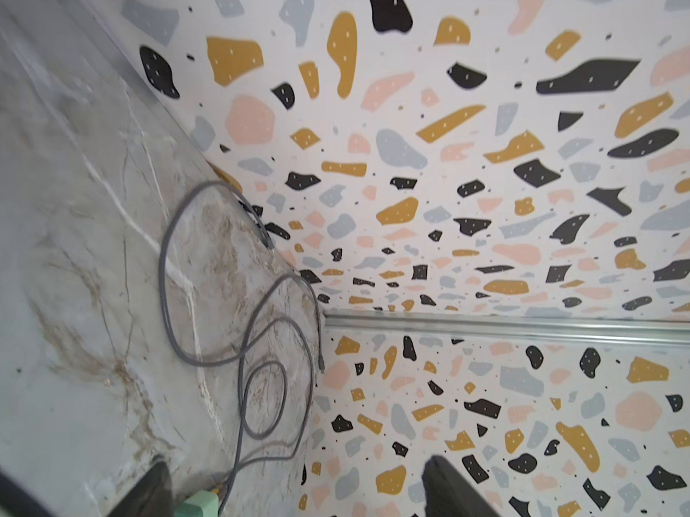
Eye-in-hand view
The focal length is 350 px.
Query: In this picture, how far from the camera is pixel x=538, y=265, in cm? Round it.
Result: 54 centimeters
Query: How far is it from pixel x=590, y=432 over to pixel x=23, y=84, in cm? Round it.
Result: 82 centimeters
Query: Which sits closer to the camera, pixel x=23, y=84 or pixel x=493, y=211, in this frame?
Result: pixel x=23, y=84
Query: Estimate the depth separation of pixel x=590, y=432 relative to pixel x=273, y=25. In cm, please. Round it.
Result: 36 centimeters
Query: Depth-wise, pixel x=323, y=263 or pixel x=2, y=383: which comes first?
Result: pixel x=2, y=383
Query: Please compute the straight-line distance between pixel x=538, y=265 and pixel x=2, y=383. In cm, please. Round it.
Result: 59 centimeters
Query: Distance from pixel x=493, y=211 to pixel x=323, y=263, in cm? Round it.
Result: 27 centimeters
